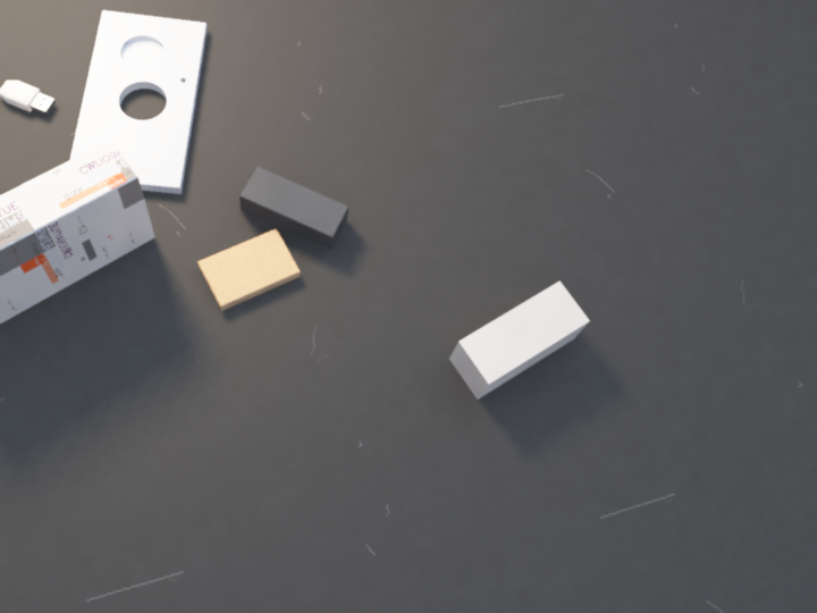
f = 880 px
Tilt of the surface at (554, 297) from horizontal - 0 deg
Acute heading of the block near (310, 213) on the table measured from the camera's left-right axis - 23 deg
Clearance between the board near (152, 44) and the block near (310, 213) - 4.2 centimeters
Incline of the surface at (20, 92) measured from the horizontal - 0 deg
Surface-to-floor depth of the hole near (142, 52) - 0.5 centimeters
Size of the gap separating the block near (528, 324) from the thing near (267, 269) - 11.5 centimeters
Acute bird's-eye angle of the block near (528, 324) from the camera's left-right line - 34 deg
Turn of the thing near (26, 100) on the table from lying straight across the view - 21 deg
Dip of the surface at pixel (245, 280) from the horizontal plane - 0 deg
